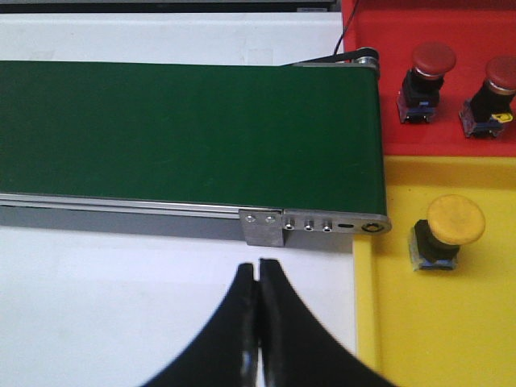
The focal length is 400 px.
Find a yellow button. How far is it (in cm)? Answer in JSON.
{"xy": [455, 218], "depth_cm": 27.8}
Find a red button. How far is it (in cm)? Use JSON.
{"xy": [434, 58], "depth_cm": 35.6}
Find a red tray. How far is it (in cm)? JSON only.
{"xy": [477, 28], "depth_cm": 47.8}
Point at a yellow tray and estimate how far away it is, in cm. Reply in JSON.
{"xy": [434, 328], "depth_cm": 31.3}
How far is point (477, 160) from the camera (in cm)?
35.5
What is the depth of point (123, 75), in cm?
38.3
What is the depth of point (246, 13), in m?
0.526
